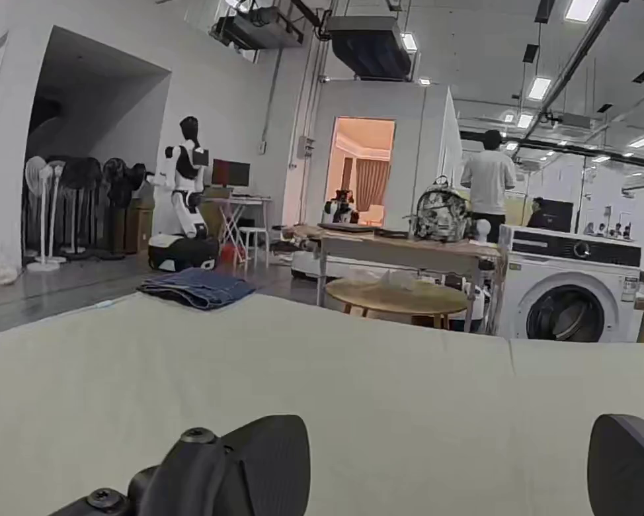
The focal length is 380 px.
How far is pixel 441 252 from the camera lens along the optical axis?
1550 mm

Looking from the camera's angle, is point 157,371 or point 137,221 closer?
point 157,371

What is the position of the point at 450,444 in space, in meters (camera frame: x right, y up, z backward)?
(0.166, -0.267, -0.470)

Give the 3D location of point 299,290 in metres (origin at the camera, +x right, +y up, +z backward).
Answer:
(-0.224, -0.318, -3.742)

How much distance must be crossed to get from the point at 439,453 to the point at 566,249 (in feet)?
3.954

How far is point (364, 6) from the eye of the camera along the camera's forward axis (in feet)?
22.379

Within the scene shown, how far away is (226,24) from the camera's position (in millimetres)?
5330

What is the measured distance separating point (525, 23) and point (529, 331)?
25.559ft

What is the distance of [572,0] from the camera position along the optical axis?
285.0 centimetres

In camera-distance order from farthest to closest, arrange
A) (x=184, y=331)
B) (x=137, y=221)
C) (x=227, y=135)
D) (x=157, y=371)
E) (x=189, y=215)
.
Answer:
(x=227, y=135), (x=137, y=221), (x=189, y=215), (x=184, y=331), (x=157, y=371)

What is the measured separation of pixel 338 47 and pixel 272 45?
1381mm

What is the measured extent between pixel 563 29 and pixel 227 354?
873.0 cm

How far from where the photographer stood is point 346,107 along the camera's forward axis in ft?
21.873

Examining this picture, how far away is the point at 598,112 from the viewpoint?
6.927 meters

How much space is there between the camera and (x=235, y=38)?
18.885 ft

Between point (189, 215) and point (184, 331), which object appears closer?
point (184, 331)

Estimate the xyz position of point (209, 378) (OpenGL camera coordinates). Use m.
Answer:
(-0.203, -0.202, -0.629)

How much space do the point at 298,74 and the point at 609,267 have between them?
615.6cm

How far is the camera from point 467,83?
7.968m

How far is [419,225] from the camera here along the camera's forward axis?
5.784 ft

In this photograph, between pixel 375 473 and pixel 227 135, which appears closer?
pixel 375 473

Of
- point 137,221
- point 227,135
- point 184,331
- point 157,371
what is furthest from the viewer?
point 227,135

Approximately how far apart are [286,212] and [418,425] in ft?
20.303
